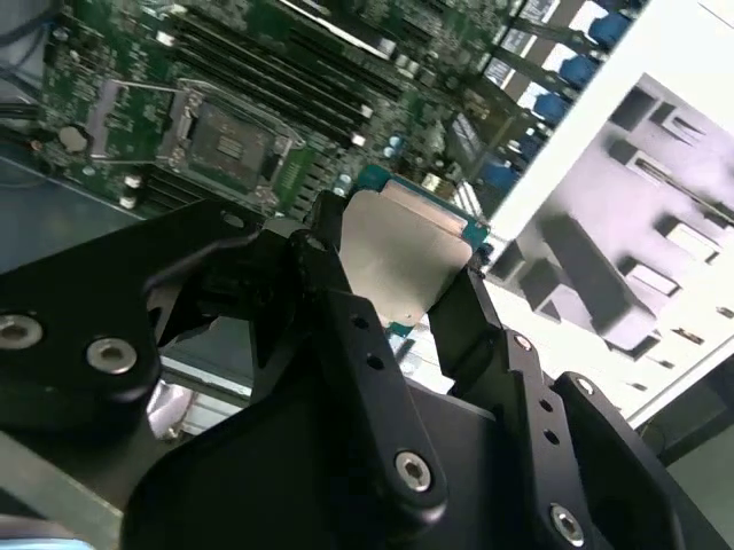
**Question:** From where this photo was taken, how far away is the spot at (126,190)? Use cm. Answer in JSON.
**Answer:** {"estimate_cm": 36.9}

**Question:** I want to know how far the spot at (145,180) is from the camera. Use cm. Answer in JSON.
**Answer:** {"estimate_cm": 37.1}

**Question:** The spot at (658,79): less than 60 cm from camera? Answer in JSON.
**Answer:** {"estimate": true}

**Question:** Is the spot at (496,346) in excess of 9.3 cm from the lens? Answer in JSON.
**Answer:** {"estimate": true}

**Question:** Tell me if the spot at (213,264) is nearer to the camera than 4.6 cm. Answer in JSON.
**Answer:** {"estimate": false}

